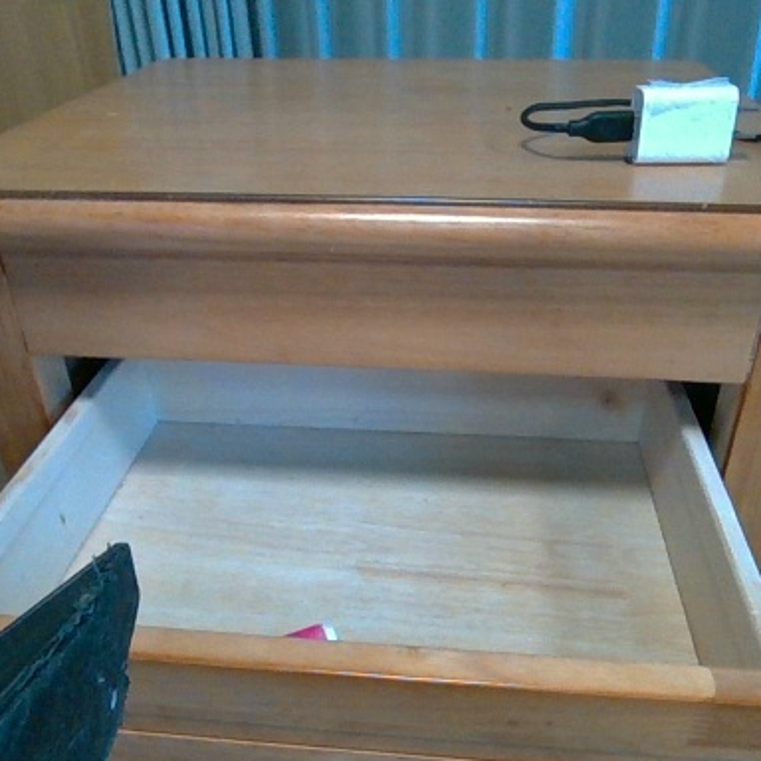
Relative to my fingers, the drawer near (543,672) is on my right.
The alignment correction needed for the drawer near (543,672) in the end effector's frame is 4.3 centimetres to the right and 13.4 centimetres down.
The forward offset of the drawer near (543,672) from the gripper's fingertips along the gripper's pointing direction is 9.6 centimetres.
